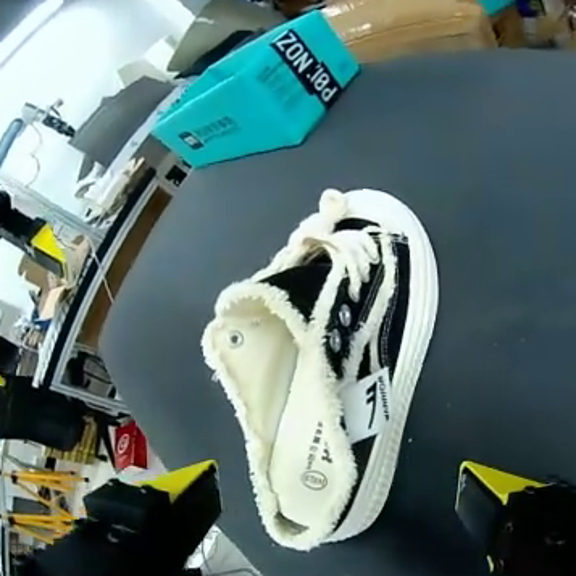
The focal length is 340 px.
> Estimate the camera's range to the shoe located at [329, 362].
16.1 centimeters
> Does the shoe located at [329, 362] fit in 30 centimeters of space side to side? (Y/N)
Y
